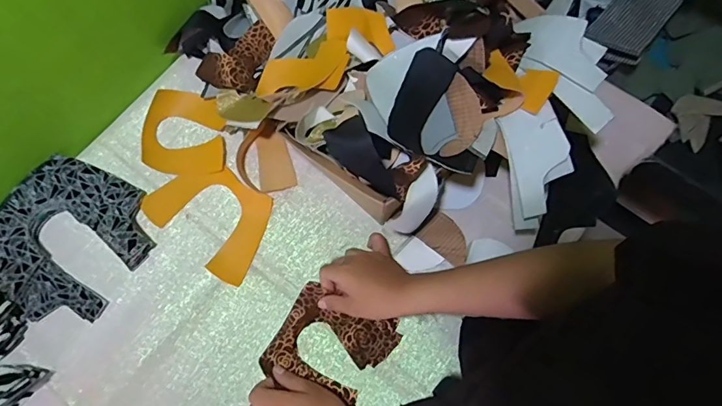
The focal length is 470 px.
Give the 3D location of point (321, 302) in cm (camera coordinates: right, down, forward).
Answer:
(-4.8, 12.1, 57.5)

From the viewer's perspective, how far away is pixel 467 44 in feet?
1.707

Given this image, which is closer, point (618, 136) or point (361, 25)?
point (361, 25)

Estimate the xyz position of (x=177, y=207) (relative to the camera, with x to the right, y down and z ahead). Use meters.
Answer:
(-0.249, 0.007, 0.641)

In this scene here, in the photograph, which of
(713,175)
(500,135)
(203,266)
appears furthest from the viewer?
(713,175)

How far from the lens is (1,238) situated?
600 millimetres

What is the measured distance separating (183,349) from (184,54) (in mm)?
413

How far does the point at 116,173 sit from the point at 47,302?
0.612 feet

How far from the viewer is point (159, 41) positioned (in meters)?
0.653

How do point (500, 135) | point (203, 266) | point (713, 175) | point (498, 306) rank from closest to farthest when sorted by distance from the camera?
point (498, 306), point (500, 135), point (203, 266), point (713, 175)

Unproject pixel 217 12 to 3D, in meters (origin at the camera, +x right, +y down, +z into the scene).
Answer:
(-0.210, -0.280, 0.692)

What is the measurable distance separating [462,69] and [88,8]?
17.03 inches

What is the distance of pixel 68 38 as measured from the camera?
54.3 centimetres

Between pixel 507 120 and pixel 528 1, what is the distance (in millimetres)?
168

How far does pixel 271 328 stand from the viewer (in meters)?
0.592

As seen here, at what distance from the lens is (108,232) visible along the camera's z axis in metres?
0.598

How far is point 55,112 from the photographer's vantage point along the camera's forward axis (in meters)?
0.595

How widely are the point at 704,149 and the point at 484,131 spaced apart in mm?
489

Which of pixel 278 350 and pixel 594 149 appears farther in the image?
pixel 594 149

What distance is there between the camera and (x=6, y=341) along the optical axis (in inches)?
22.63

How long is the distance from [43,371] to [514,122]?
634 millimetres

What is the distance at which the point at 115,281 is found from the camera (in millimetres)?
606

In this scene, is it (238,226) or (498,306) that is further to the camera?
(238,226)
